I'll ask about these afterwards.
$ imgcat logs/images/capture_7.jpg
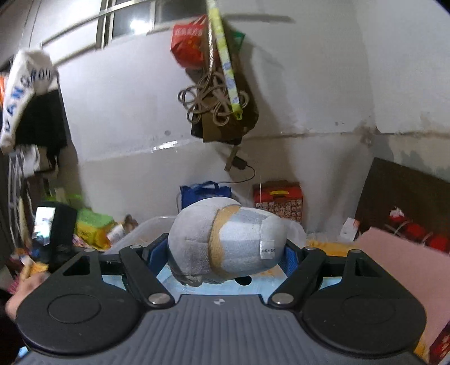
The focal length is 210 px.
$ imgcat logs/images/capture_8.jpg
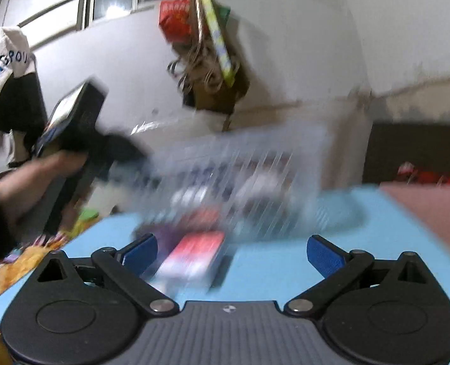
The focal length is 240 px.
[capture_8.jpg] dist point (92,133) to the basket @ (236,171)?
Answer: ~15.6cm
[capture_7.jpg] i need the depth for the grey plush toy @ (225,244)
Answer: ~10.8cm
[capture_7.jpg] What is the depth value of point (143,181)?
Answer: ~107.3cm
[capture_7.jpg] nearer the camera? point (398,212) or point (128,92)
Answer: Point (398,212)
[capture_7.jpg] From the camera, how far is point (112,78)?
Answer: ~92.4cm
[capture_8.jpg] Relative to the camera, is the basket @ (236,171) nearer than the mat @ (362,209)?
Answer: Yes
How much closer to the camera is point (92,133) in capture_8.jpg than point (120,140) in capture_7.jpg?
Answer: 80.4cm
